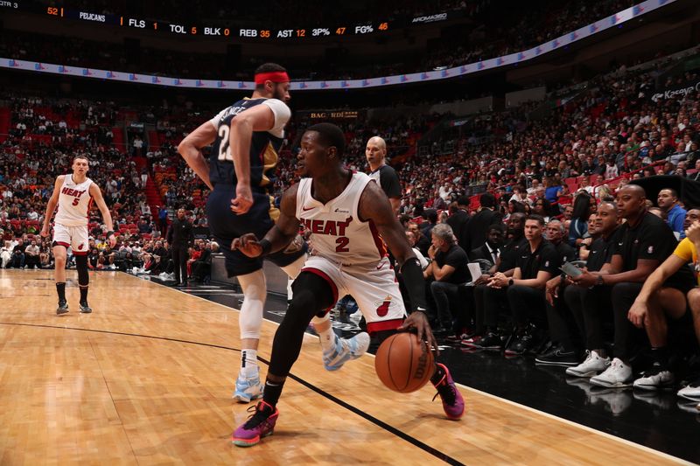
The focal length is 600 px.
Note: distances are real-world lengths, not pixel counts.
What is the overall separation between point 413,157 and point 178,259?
703 inches

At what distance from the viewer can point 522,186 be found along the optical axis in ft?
45.5

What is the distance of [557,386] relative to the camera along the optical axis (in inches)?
165

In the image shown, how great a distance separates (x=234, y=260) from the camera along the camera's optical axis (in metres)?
3.62

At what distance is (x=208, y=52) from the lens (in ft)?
115

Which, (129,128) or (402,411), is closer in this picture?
(402,411)

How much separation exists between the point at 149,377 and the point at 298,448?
1805 millimetres

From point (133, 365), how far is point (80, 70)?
102ft

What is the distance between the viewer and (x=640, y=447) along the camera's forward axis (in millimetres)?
2799

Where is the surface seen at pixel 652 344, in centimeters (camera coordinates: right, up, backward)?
(203, -75, -400)

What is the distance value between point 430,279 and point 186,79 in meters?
29.1

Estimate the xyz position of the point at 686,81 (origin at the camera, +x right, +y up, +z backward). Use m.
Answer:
(9.59, 4.31, -16.97)

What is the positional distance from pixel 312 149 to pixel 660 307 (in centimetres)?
267

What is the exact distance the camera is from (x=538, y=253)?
5.50 m

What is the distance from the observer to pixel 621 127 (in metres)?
16.7

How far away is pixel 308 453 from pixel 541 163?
1630cm

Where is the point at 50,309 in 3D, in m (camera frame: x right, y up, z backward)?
(-3.93, -1.01, -7.80)

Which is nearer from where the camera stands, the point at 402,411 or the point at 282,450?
the point at 282,450

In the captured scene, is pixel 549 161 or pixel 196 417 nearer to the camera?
pixel 196 417

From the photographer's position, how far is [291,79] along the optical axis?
32.9 metres

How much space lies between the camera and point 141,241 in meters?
21.1

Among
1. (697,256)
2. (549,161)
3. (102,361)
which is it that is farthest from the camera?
(549,161)

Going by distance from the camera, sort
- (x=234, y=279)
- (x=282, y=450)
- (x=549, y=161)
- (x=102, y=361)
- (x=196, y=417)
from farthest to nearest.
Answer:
(x=549, y=161)
(x=234, y=279)
(x=102, y=361)
(x=196, y=417)
(x=282, y=450)
